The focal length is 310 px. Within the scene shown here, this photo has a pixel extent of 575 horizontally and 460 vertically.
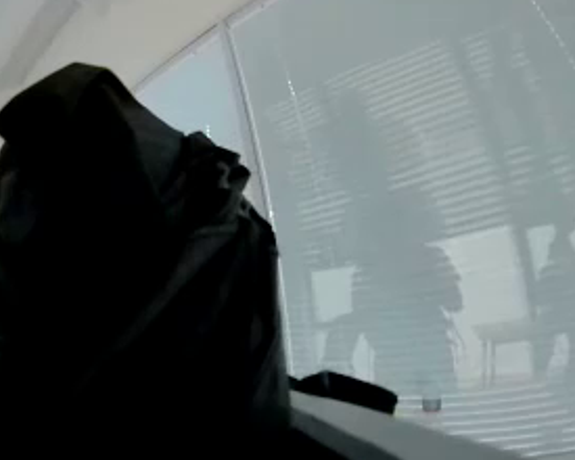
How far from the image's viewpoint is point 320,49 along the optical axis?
3.335 ft

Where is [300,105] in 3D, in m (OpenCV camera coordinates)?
(0.054, -0.404, 1.028)

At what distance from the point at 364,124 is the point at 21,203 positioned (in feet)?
3.194

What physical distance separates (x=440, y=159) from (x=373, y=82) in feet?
0.985

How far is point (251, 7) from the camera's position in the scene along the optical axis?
1.151m

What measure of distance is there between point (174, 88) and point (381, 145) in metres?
0.932

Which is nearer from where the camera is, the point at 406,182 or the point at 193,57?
the point at 406,182

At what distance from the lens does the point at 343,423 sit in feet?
0.259

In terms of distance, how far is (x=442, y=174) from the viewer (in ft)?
2.740

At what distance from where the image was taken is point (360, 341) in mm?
864

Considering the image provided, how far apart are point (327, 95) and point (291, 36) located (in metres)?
0.294

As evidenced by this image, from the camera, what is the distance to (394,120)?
35.40 inches

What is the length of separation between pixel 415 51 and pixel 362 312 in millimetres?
749

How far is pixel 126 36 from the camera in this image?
1503 mm

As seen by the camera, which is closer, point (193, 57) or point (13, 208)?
point (13, 208)

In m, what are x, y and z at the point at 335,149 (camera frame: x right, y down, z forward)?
(0.148, -0.237, 0.963)

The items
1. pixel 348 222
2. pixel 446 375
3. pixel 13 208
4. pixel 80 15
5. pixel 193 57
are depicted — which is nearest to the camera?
pixel 13 208

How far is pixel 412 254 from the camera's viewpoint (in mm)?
845

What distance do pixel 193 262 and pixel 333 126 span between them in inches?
38.40

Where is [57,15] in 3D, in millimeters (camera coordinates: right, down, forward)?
(-1599, -1696, 1690)

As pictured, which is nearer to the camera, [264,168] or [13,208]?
[13,208]

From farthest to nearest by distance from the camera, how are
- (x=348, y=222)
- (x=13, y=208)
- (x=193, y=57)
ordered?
1. (x=193, y=57)
2. (x=348, y=222)
3. (x=13, y=208)

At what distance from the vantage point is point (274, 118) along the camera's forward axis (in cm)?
106.3
